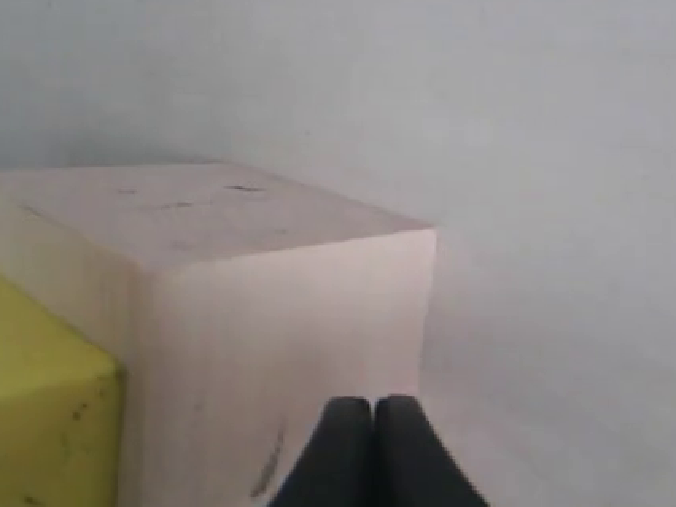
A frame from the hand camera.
- depth order the surface at 299,329 vs the surface at 465,355 - farther: the surface at 465,355
- 3D dist the largest pale wood cube at 256,318 to the surface at 299,329: 12 mm
- farther from viewpoint the surface at 454,164 vs the largest pale wood cube at 256,318: the surface at 454,164
- true distance the surface at 595,499 to the surface at 603,51: 91 mm
- distance the surface at 454,164 to the surface at 654,329: 56 mm
- closest between the surface at 107,100 and the surface at 654,329: the surface at 654,329
- the surface at 603,51 distance to camera: 151 mm
